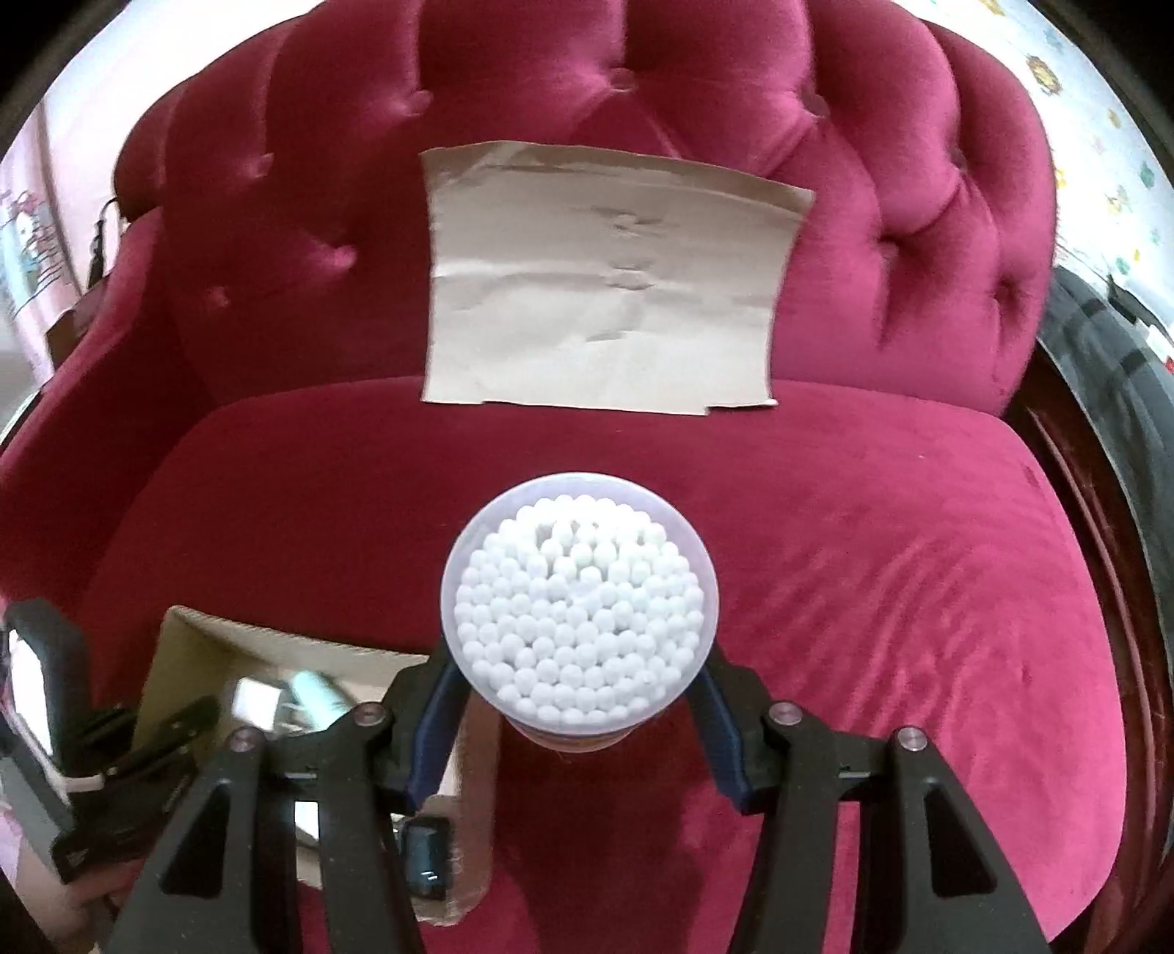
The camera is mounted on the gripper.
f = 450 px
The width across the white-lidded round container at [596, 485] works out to 2 inches.
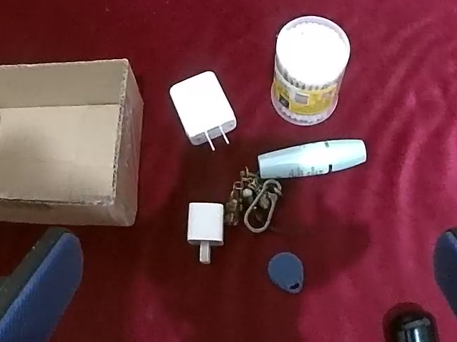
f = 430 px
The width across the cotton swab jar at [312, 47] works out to 2 inches.
